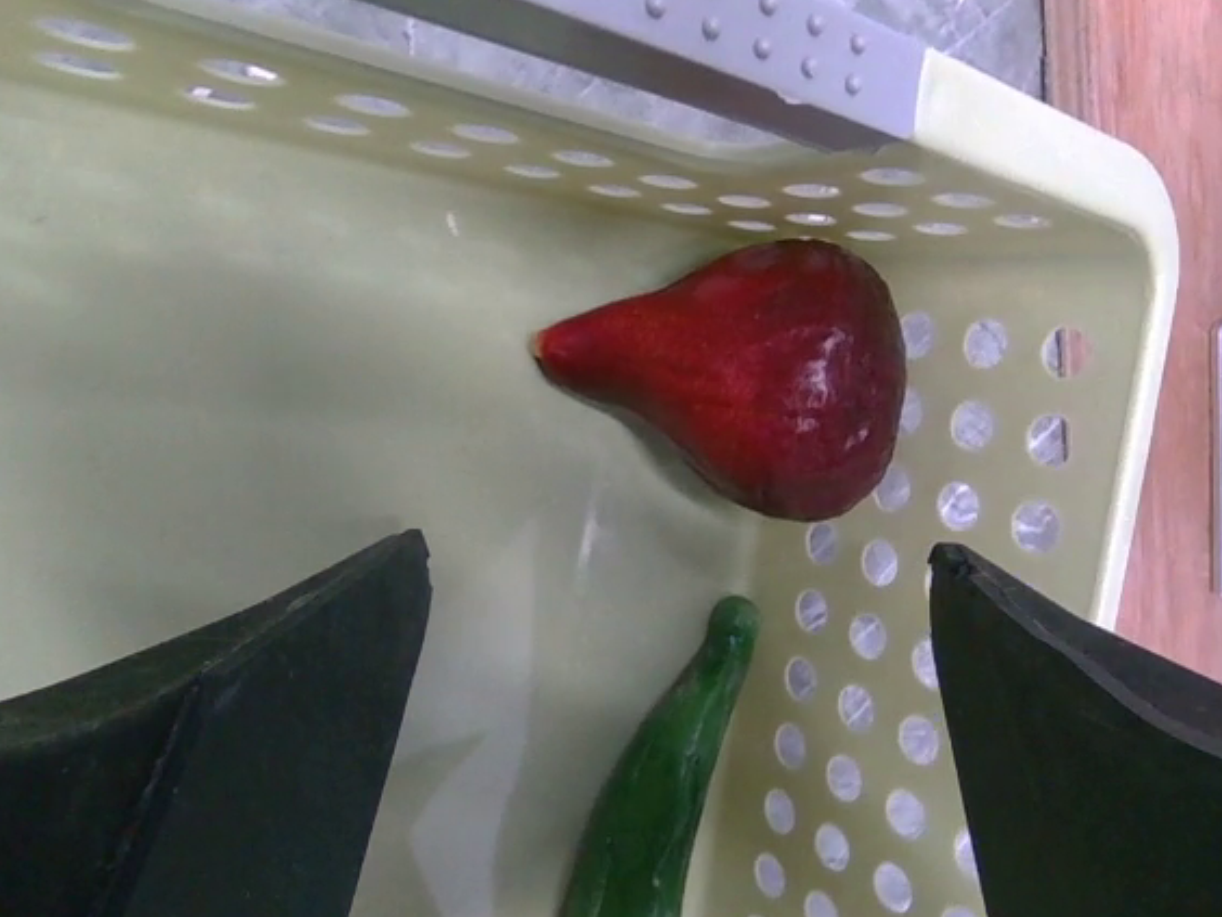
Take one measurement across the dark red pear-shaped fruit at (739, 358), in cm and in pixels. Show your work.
Real size: about 4.4 cm
Endpoints: (679, 451), (817, 241)
Size in the image = sqrt((817 - 679)^2 + (451 - 241)^2) = 251 px
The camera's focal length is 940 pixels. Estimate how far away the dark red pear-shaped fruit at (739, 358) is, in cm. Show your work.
Depth = focal length * real size / size in the image = 940 * 4.4 / 251 = 16.5 cm
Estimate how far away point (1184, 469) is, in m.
0.307
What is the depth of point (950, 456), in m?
0.179
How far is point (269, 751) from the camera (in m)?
0.097
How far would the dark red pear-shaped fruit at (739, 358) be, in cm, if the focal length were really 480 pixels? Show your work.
Depth = focal length * real size / size in the image = 480 * 4.4 / 251 = 8.4 cm
